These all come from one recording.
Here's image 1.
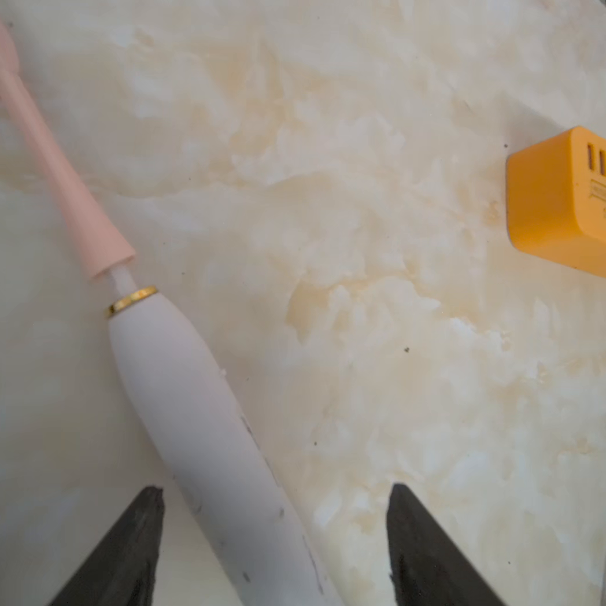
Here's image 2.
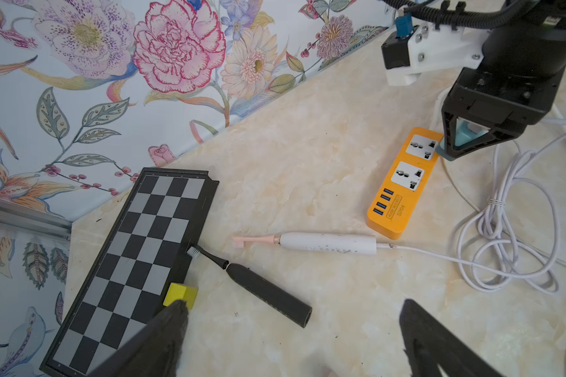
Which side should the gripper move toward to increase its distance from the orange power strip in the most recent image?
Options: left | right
left
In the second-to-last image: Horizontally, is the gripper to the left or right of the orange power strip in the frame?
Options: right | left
left
